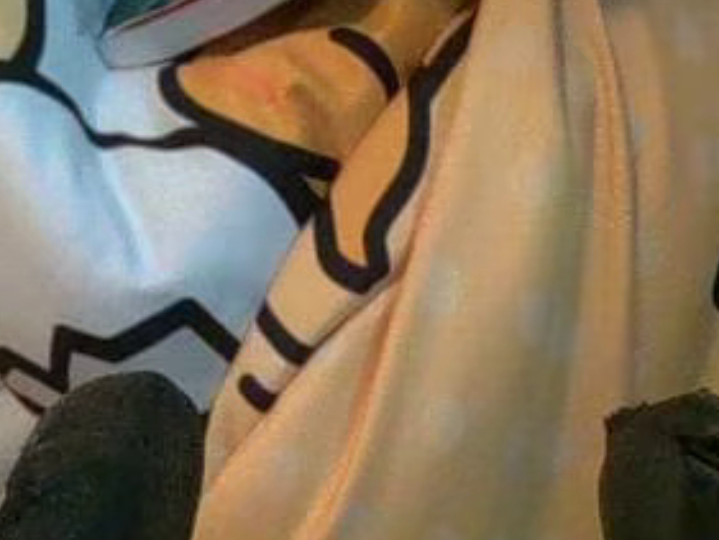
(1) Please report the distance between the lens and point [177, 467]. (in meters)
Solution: Close to 0.090 m.
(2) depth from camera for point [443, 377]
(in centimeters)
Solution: I'd estimate 22.1 cm.
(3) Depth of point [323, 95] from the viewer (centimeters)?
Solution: I'd say 25.0 cm.
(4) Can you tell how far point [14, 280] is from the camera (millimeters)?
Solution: That's 227 mm.
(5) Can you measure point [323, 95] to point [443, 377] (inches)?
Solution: Approximately 2.9 in.
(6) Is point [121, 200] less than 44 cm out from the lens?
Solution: Yes.
